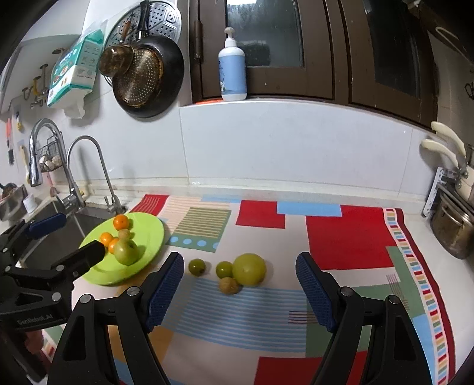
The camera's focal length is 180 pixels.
Distance to the camera of the large green fruit at x=249, y=268, compared with the lime-green plate at x=147, y=229: closer.
If the green apple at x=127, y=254 were picked up and set down at the large green fruit at x=249, y=268, it would have traveled across the image to the right.
To place the large green fruit at x=249, y=268 at the lime-green plate at x=147, y=229, the robot would have to move it horizontally to the left in the image.
